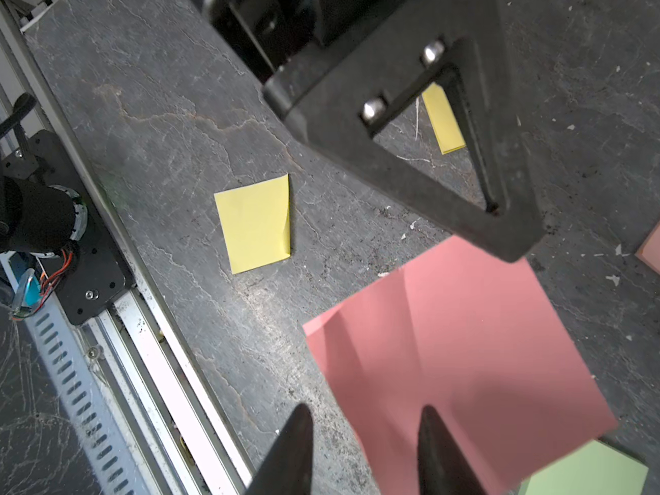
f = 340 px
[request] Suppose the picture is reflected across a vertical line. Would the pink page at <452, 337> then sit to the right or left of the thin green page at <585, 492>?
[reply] right
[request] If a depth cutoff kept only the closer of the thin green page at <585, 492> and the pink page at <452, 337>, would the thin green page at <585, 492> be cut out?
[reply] yes
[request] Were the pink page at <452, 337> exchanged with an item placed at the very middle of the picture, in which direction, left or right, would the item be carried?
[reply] right
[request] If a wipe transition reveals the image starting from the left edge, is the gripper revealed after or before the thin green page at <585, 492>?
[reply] before
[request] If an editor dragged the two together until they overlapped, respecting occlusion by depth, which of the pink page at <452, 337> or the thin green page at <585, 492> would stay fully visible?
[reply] the pink page
